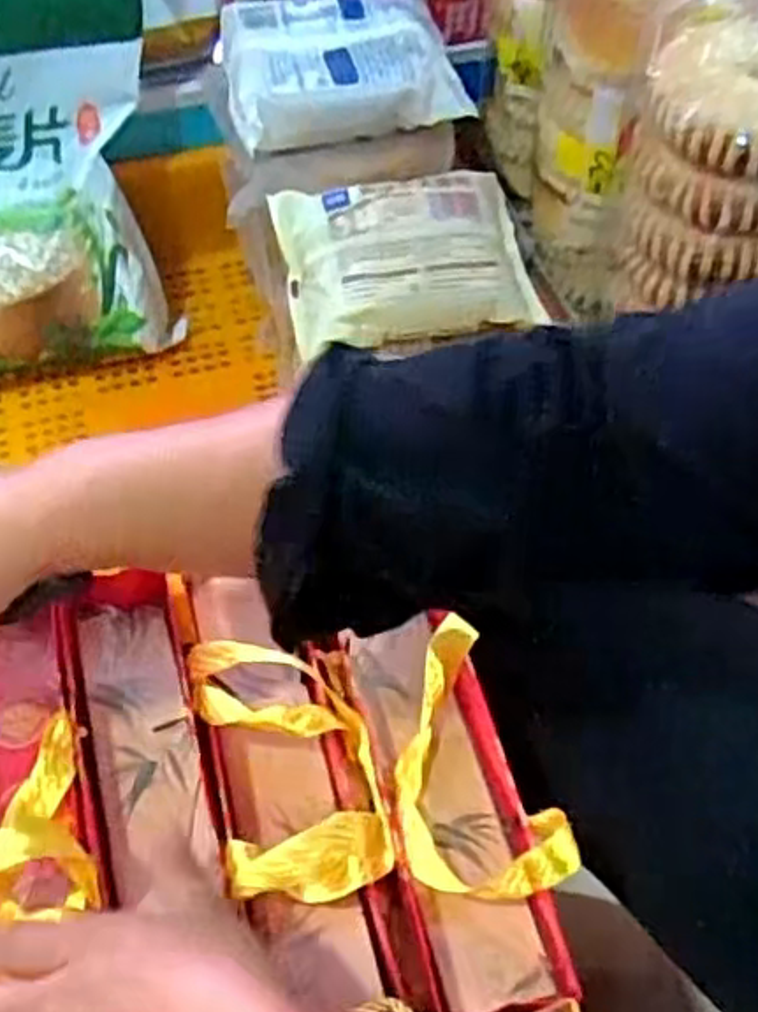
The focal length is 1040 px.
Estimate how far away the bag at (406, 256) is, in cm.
68.7
